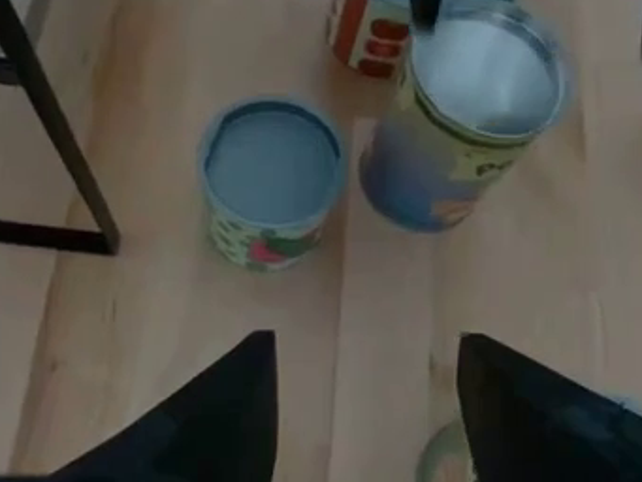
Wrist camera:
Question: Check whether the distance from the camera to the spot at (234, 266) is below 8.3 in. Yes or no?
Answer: no

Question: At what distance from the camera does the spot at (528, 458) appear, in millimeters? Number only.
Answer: 79

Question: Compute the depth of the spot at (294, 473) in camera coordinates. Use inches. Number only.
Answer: 10.7

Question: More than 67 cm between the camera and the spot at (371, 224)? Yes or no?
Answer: no

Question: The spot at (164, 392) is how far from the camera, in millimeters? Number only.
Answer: 276

